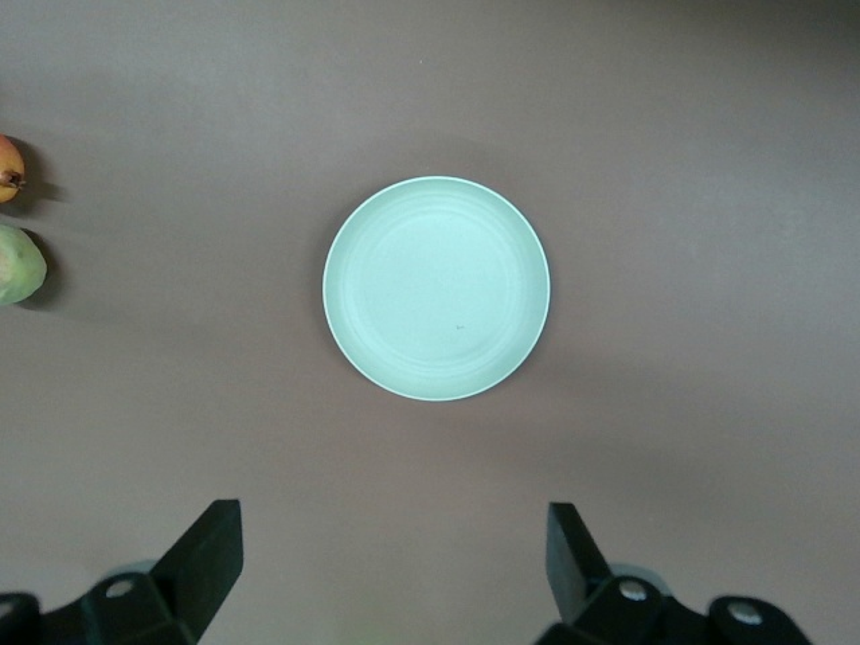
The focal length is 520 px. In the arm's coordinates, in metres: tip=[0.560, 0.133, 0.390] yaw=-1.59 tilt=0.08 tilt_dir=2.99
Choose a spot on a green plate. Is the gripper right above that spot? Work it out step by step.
Green plate: at (436, 289)
Where the gripper would land: (422, 312)
Error right in the image ≈ 0.015 m
Error up in the image ≈ 0.023 m
Image right, in the arm's axes = (cos(yaw), sin(yaw)) = (cos(-1.59), sin(-1.59)) = (-0.019, -1.000)
Image up, in the arm's axes = (-sin(yaw), cos(yaw)) = (1.000, -0.019)
Move = error right × image right + error up × image up = 0.015 × (-0.019, -1.000) + 0.023 × (1.000, -0.019) = (0.023, -0.015) m
Goal = tip + move = (0.560, 0.133) + (0.023, -0.015) = (0.583, 0.118) m
Distance to move = √(0.023² + (-0.015)²) = 0.027 m
Lined up (within 0.02 m)? 0.027 ≥ 0.02, so no
